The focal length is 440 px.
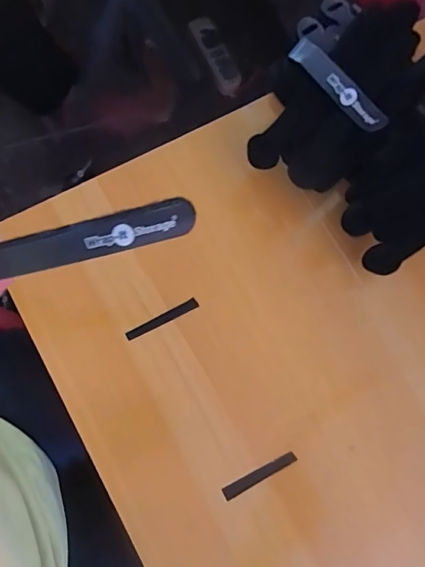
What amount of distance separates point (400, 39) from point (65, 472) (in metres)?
0.551

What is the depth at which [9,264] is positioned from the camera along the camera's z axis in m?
0.275

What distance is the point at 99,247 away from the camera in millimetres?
269

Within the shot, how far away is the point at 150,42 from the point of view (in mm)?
1018

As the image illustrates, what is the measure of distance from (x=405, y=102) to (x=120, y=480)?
0.550 m

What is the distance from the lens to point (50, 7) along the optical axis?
1077 millimetres

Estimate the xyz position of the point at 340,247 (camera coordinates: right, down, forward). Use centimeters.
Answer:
(13.6, -3.4, 51.2)

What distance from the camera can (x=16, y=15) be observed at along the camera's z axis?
2.892ft

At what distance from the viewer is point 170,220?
268 mm

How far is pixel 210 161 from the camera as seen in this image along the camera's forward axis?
1.593ft

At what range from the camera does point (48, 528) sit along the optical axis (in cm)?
36.1

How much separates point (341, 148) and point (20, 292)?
0.385 metres

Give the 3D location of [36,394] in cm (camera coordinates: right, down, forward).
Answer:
(-19.9, 12.6, 45.7)

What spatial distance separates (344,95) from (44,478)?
441mm

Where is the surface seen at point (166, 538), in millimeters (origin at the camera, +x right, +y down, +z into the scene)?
(-63, 333, 536)

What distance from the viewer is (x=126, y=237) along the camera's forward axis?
0.268 meters
